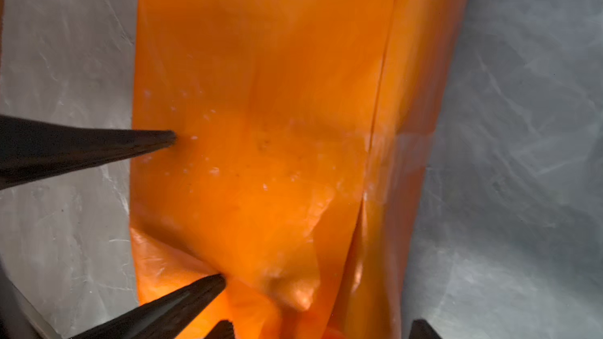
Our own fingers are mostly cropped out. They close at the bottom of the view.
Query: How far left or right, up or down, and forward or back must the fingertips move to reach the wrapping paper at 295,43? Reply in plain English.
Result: Move 0.4 inches to the left, 3.3 inches up and 2.0 inches forward.
